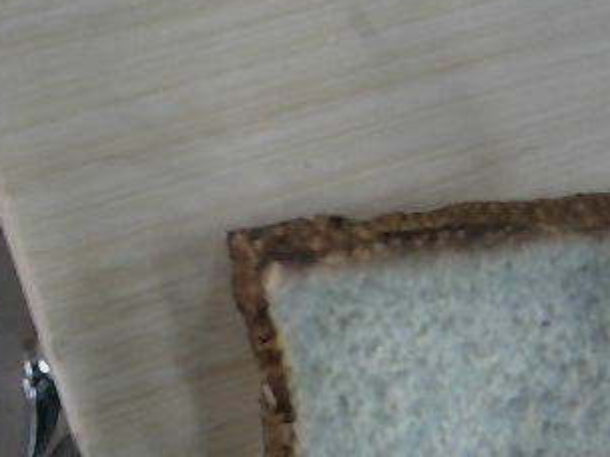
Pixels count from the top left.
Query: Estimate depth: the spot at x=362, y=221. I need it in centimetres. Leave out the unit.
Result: 15.6
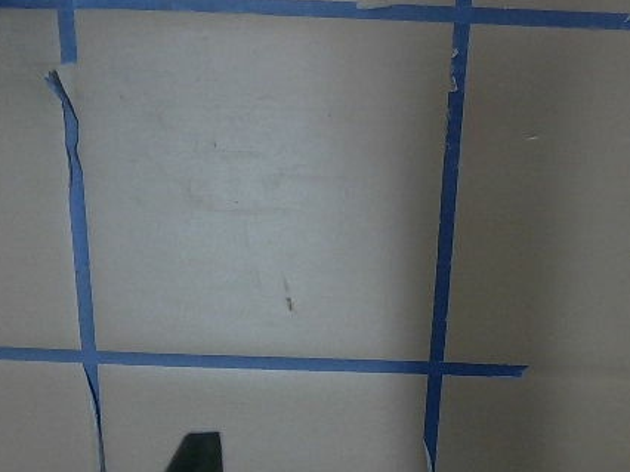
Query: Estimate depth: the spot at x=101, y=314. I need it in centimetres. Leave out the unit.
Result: 48.4
